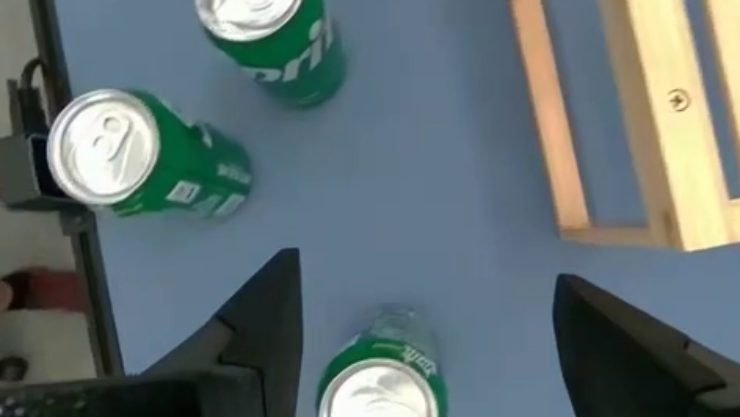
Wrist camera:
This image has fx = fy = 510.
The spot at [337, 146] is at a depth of 14.0in.
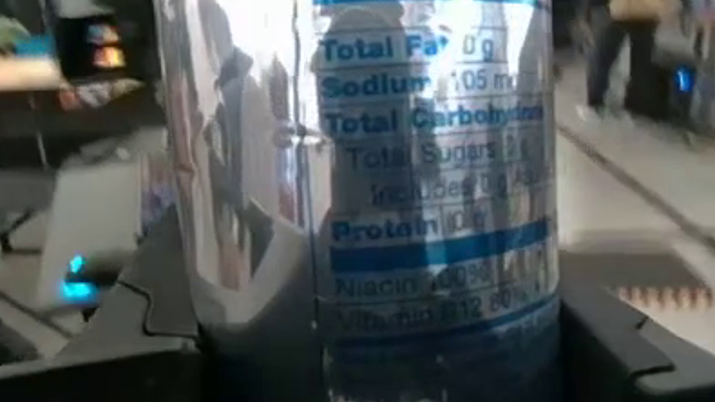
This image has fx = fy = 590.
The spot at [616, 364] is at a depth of 2.7in.
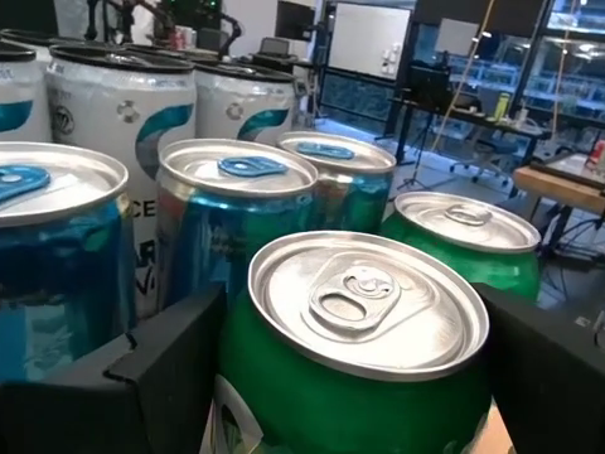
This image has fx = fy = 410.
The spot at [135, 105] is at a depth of 5.9in.
